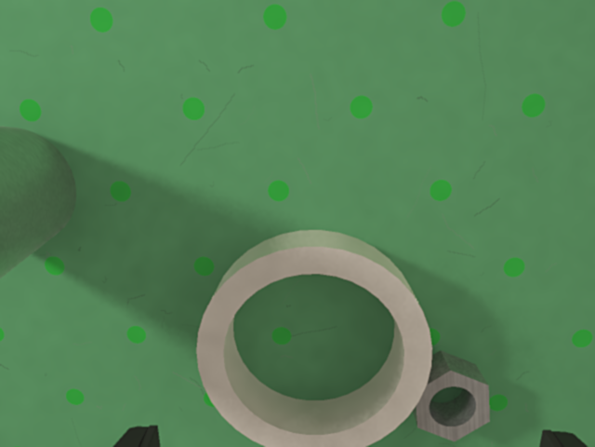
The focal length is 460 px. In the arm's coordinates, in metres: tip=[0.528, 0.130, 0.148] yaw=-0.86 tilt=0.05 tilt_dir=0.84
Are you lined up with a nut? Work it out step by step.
Nut: at (458, 409)
Where the gripper would land: (333, 303)
Error right in the picture: about 0.058 m
Error up in the picture: about -0.050 m
Picture right, in the arm's axes = (cos(yaw), sin(yaw)) = (cos(-0.86), sin(-0.86)) = (0.652, -0.758)
Picture up, in the arm's axes = (-sin(yaw), cos(yaw)) = (0.758, 0.652)
Move = error right * picture right + error up * picture up = 0.058 * (0.652, -0.758) + (-0.050) * (0.758, 0.652) = (0.000, -0.077) m
New position = tip + move = (0.528, 0.130) + (0.000, -0.077) = (0.528, 0.053) m
Distance to move = sqrt(0.000^2 + (-0.077)^2) = 0.077 m
Lined up (within 0.02 m)? 0.077 >= 0.02, so no
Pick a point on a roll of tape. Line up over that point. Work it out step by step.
Roll of tape: at (314, 417)
Where the gripper would land: (333, 303)
Error right in the picture: about -0.009 m
Error up in the picture: about -0.052 m
Picture right, in the arm's axes = (cos(yaw), sin(yaw)) = (cos(-0.86), sin(-0.86)) = (0.652, -0.758)
Picture up, in the arm's axes = (-sin(yaw), cos(yaw)) = (0.758, 0.652)
Move = error right * picture right + error up * picture up = -0.009 * (0.652, -0.758) + (-0.052) * (0.758, 0.652) = (-0.045, -0.027) m
New position = tip + move = (0.528, 0.130) + (-0.045, -0.027) = (0.483, 0.103) m
Distance to move = sqrt((-0.045)^2 + (-0.027)^2) = 0.052 m
Already lined up (within 0.02 m)? 0.052 >= 0.02, so no
